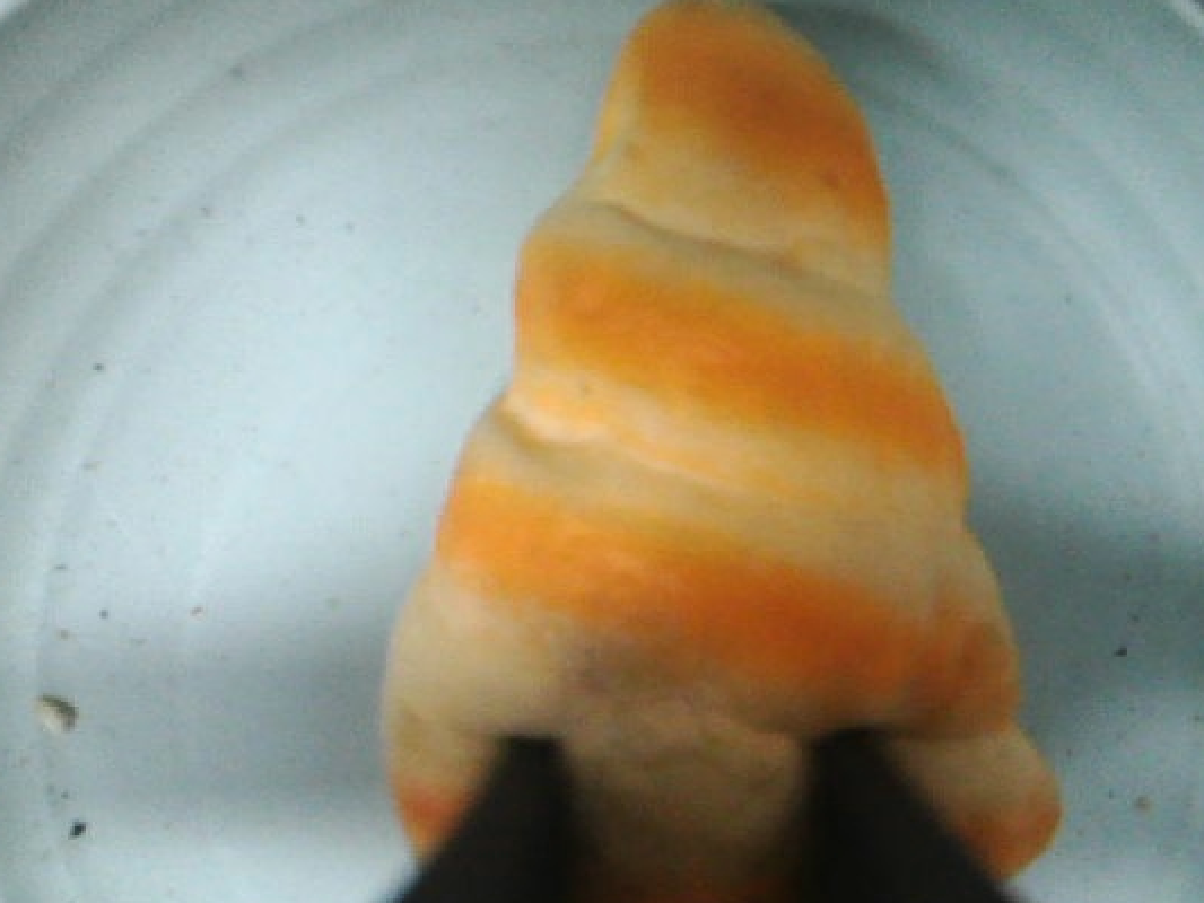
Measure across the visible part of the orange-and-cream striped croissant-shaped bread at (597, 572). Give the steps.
True size ≈ 6.1 cm
Edge pixels: (399, 627), (966, 472)
Size in pixels = √((966 − 399)² + (627 − 472)²) = 588 px
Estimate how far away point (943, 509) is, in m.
0.11
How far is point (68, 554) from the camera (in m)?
0.13
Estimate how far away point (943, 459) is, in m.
0.12
